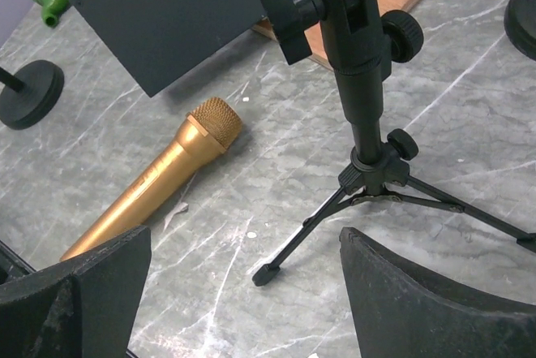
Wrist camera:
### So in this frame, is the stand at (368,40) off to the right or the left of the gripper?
Right.

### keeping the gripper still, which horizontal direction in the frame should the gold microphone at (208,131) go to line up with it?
Right.

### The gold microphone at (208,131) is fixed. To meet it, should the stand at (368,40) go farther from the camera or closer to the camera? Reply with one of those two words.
Farther.

